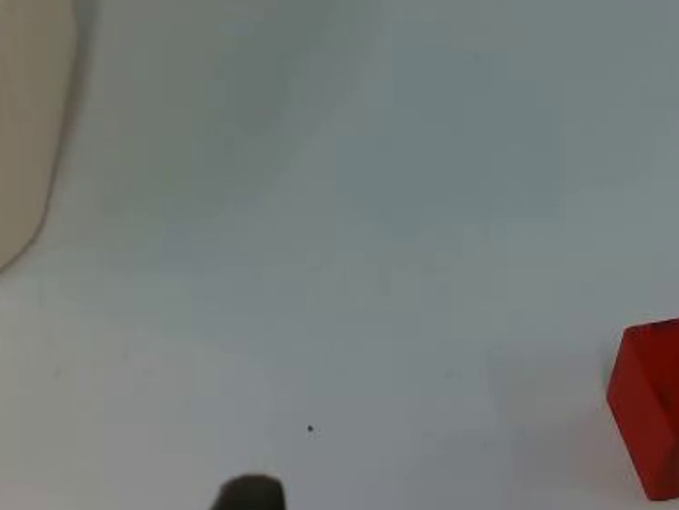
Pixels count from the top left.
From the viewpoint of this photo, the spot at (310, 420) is 432 mm away.
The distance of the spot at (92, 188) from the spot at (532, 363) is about 224 mm.
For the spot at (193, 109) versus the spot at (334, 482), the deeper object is the spot at (193, 109).
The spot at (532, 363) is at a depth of 448 mm.
